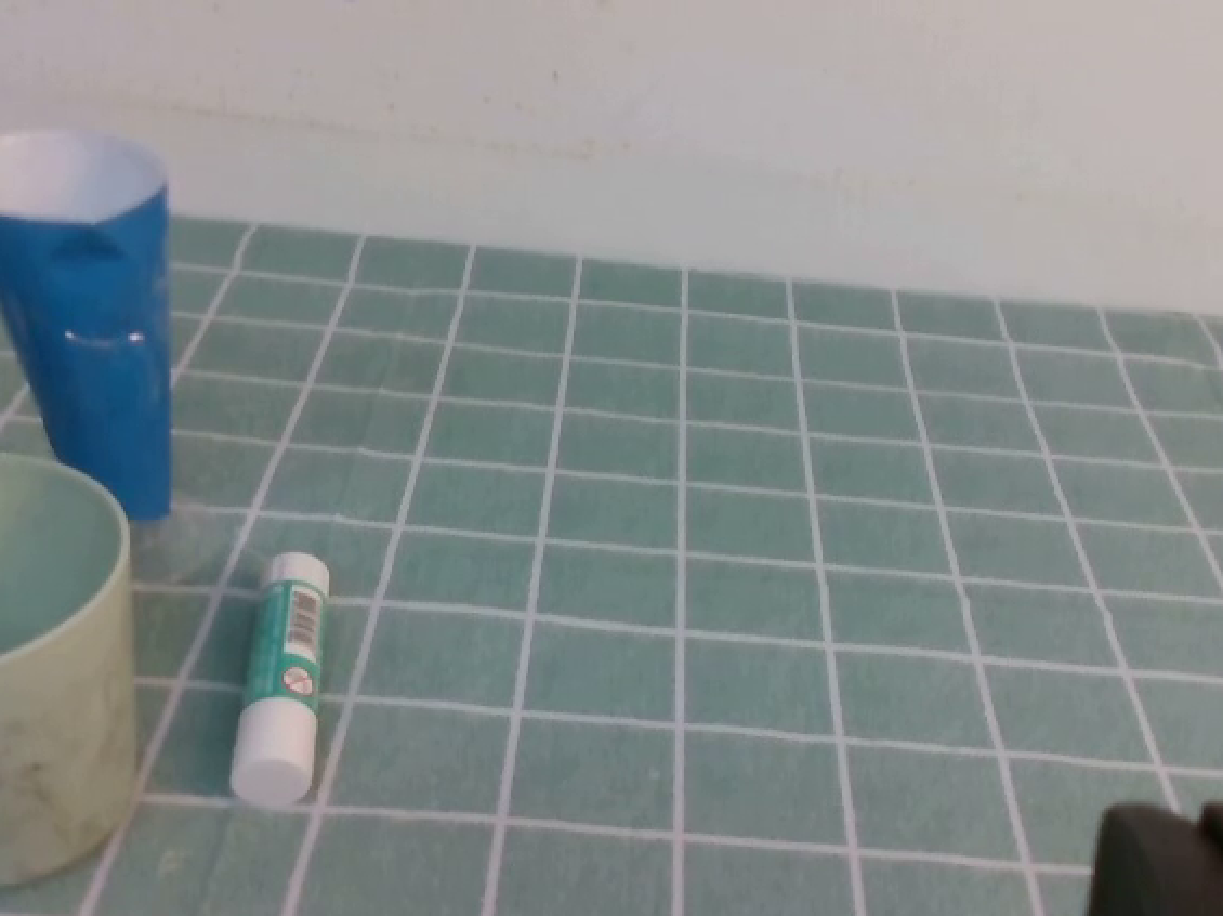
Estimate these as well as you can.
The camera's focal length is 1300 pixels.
Question: How broad is the small tube (cm)?
Answer: 1.8

Question: Let me check the distance from the small tube @ [273, 752] to the dark blue cone cup @ [72, 200]. Give it in cm.
Answer: 15.7

Question: Which lies at the greater depth: the pale green cup @ [57, 726] or the small tube?
Answer: small tube

